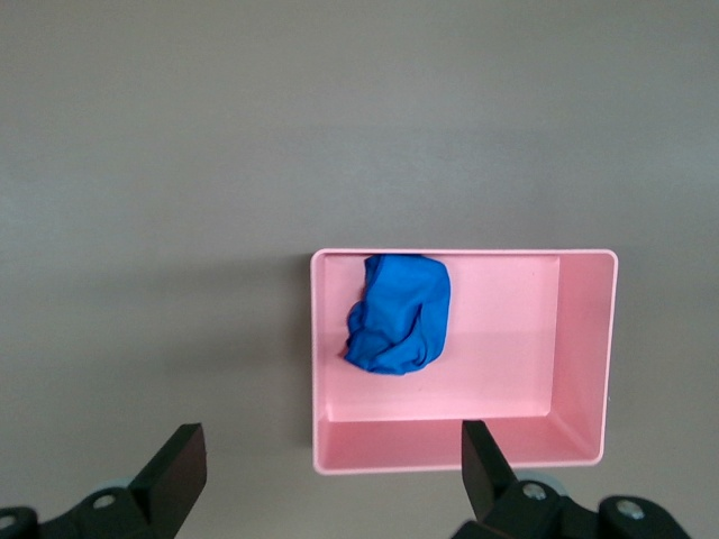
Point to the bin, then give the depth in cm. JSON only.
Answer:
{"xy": [579, 337], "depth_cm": 51.9}

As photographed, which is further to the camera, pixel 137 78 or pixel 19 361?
pixel 19 361

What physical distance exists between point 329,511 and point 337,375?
19.1 centimetres

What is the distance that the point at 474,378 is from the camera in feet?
1.87

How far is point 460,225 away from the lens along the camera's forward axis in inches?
21.26

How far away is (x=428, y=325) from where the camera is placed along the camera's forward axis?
529 millimetres

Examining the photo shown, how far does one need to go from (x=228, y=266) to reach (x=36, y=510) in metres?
0.40

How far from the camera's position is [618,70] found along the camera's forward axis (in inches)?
20.75

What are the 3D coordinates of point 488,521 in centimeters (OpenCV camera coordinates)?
(2.7, 5.3, 9.1)

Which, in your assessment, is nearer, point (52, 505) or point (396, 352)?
point (396, 352)

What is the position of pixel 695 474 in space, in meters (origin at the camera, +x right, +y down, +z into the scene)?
(0.468, 0.285, 0.605)

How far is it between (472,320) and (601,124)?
29.2 centimetres

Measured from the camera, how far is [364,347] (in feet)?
1.70

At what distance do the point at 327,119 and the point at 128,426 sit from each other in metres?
0.46

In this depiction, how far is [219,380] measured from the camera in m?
0.55

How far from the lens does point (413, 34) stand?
0.51 m

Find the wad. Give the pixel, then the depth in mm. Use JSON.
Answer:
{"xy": [398, 314], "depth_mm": 504}

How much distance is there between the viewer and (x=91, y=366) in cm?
53.5
